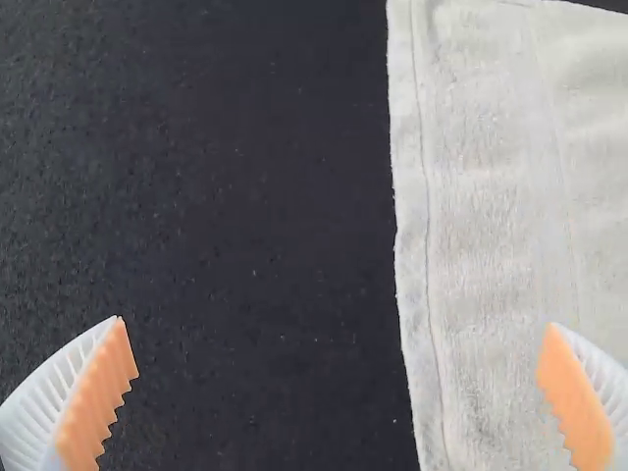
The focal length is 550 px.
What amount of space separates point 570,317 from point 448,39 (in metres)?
0.15

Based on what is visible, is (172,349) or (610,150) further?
(610,150)

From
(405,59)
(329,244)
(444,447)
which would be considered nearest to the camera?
(444,447)

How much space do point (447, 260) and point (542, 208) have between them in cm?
5.5

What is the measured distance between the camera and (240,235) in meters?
0.23

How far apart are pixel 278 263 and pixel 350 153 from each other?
0.06 metres

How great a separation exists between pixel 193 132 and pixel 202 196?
33mm

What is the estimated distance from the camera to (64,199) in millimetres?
230

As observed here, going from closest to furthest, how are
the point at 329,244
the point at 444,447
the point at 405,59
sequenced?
the point at 444,447, the point at 329,244, the point at 405,59

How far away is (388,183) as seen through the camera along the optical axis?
239 mm

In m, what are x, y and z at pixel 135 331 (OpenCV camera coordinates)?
(-0.086, 0.037, 0.214)

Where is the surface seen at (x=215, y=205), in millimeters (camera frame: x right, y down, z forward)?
(-54, -17, 232)

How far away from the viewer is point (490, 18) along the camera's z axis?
27.2 centimetres

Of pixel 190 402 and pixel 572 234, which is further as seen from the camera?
pixel 572 234

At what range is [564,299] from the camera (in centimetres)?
22.6

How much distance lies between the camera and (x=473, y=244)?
232mm

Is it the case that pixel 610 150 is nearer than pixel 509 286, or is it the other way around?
pixel 509 286

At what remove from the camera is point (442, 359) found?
0.712ft

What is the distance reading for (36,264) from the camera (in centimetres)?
22.0

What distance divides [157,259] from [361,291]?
8.9cm

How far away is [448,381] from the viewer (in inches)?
8.43

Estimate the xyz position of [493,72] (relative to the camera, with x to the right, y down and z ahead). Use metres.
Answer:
(0.081, -0.091, 0.260)

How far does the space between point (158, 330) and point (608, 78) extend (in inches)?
10.72
